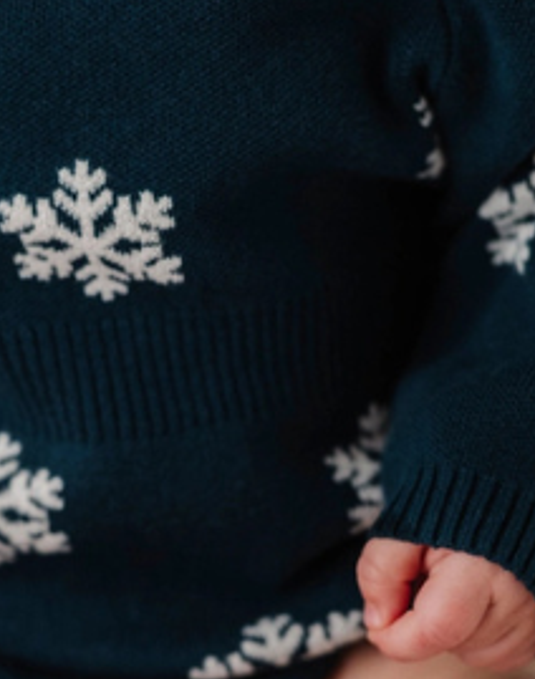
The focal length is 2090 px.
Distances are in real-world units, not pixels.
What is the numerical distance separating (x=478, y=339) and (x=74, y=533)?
20cm

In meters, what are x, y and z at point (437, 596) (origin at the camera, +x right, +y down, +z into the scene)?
(0.06, 0.10, 0.78)

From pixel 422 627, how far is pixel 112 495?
17 cm

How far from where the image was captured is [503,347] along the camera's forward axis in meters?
0.83

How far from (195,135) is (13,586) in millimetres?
227

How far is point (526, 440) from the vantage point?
80 centimetres

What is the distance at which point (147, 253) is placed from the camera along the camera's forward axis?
0.86 meters

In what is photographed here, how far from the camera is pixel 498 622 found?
2.60 feet

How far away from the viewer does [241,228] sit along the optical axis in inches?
34.1

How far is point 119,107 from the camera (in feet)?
2.76

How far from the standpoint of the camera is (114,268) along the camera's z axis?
0.87m

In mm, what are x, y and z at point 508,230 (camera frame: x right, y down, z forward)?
(100, -45, 878)

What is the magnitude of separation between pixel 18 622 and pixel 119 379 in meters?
0.13

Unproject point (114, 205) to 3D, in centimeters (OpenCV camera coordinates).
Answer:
(-6, -5, 85)

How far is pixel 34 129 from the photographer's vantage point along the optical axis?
848 millimetres

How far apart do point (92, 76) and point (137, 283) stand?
3.5 inches

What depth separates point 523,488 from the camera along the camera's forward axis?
79 cm

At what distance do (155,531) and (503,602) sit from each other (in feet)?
0.58
